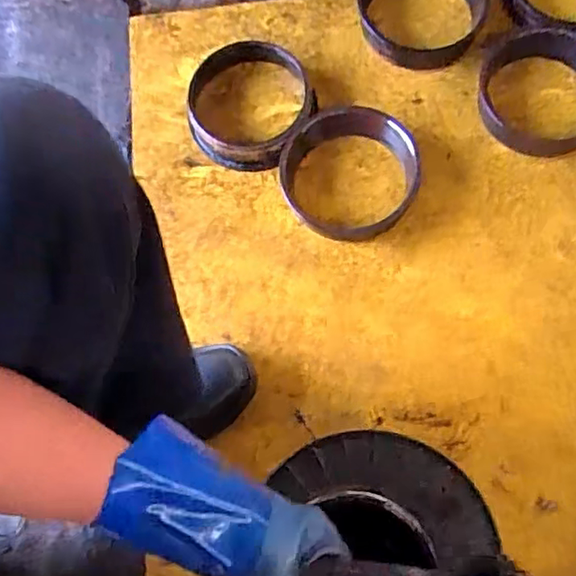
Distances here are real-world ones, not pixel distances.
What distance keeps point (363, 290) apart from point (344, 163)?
170mm

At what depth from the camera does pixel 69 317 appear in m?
0.34

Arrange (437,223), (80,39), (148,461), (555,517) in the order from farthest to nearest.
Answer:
1. (80,39)
2. (437,223)
3. (555,517)
4. (148,461)

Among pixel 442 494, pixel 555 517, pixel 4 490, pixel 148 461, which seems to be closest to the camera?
pixel 4 490

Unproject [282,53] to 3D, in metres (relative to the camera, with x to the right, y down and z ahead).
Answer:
(-0.005, -0.292, 0.772)

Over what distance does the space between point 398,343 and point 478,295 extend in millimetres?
114

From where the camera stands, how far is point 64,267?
0.33 m

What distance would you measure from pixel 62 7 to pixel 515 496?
0.87 meters

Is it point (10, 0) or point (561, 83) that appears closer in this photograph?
point (561, 83)

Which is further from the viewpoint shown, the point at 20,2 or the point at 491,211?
the point at 20,2

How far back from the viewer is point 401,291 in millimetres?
692

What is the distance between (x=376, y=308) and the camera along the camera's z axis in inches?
27.18

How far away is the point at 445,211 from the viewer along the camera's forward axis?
0.72 meters

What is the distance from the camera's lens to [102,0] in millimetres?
831

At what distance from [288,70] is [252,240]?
0.760 ft

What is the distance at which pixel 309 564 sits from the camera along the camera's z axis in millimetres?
372

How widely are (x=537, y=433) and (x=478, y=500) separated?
0.532 feet

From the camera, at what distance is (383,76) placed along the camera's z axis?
79.2cm

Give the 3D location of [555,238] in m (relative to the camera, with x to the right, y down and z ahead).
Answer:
(0.331, -0.058, 0.704)

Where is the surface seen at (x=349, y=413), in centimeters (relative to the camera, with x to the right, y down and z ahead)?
(7.4, 15.2, 66.6)

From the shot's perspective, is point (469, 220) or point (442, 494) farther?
point (469, 220)

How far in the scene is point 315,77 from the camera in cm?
80.4

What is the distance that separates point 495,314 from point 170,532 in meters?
0.48
